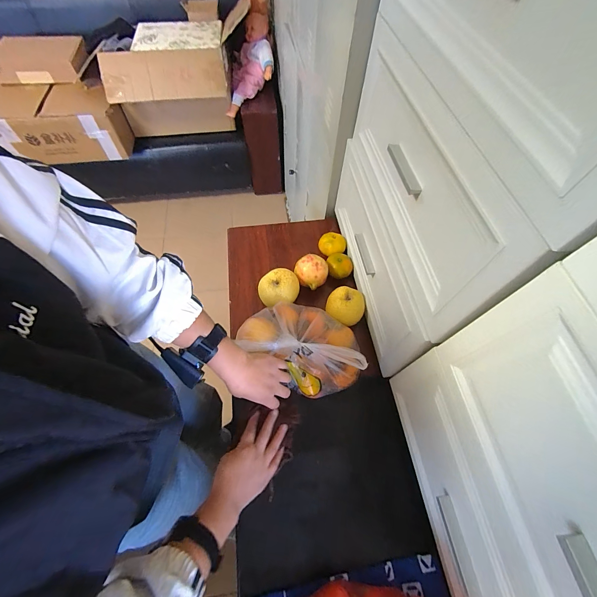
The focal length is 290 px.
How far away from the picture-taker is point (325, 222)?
805 mm

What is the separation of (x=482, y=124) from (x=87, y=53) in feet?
5.869

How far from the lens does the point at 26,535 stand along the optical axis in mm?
162

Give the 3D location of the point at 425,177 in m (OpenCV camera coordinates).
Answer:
(0.171, -0.164, 0.390)

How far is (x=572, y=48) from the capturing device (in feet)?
0.662

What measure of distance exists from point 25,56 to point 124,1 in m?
0.525

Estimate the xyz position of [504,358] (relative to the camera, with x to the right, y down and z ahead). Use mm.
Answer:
(205, 60, 288)

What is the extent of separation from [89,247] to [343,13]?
1.299 m

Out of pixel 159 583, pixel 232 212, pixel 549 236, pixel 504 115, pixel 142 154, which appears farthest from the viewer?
pixel 232 212

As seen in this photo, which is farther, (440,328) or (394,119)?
(394,119)

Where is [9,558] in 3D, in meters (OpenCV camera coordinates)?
(-0.158, 0.142, 0.158)

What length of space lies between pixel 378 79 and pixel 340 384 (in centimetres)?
53.4

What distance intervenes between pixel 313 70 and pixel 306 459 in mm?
1228

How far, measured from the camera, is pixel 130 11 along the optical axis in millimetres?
1397

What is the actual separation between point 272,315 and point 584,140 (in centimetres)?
48.9

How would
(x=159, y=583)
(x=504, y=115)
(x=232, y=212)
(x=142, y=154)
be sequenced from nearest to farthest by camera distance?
(x=504, y=115), (x=159, y=583), (x=142, y=154), (x=232, y=212)

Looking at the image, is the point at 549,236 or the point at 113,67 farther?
the point at 113,67

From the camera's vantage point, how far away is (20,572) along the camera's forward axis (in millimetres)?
166

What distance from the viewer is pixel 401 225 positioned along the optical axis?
0.462m

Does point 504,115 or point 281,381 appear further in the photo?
point 281,381

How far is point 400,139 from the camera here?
433 millimetres

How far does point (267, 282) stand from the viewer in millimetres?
623

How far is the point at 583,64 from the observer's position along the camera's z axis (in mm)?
196
